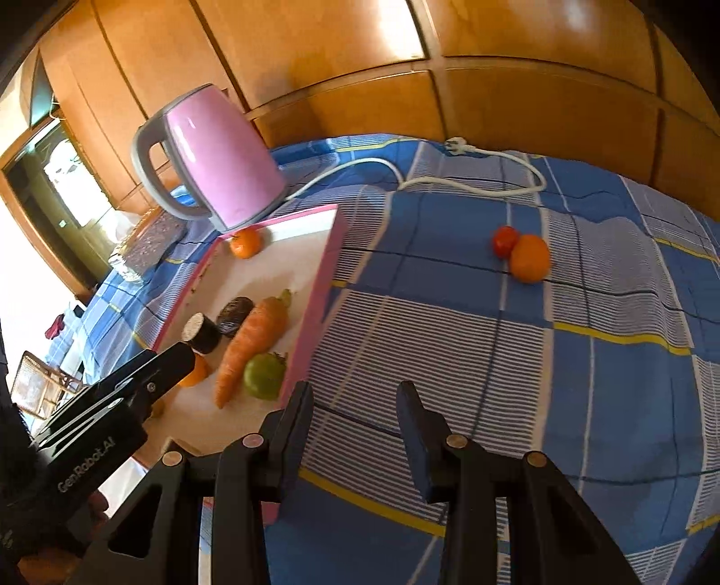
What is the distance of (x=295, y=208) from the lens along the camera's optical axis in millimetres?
350

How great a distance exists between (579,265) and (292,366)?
0.836ft

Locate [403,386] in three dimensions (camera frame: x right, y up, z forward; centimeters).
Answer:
(2.1, -3.0, 11.2)

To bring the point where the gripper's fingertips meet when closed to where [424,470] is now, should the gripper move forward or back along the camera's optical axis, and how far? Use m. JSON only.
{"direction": "back", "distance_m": 0.059}

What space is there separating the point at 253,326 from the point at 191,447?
0.387ft

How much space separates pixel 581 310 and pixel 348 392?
19.0 cm

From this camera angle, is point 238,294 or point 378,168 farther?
point 378,168

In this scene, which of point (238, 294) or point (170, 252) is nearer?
point (238, 294)

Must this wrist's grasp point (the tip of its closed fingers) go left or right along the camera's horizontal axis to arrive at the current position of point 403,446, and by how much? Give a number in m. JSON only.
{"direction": "right", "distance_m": 0.028}

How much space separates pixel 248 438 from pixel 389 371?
124 millimetres

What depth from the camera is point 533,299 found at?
185mm

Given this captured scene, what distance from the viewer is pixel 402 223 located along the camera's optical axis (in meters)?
0.277

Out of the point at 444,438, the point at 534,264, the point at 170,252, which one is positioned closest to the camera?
the point at 444,438

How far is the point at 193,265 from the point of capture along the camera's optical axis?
37.1 cm

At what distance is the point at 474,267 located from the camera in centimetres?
22.0

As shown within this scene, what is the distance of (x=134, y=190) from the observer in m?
0.798

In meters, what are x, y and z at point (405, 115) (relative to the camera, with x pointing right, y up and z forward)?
(0.083, 0.318, 0.357)

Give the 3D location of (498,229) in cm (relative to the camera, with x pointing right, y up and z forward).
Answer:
(12.9, 7.6, 21.5)

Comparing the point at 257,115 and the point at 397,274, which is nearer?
the point at 397,274

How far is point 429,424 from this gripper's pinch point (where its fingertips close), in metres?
0.048

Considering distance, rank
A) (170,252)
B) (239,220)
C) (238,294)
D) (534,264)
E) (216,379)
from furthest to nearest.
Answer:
(170,252) → (239,220) → (238,294) → (216,379) → (534,264)

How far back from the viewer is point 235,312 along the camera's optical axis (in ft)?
0.756

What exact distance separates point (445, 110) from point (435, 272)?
0.304 meters

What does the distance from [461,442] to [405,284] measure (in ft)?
0.550

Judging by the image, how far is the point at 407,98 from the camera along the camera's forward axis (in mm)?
331

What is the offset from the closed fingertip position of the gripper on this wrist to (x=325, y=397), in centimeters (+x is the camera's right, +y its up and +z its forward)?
(-2.1, -2.1, 5.4)

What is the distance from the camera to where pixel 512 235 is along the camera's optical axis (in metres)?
0.205
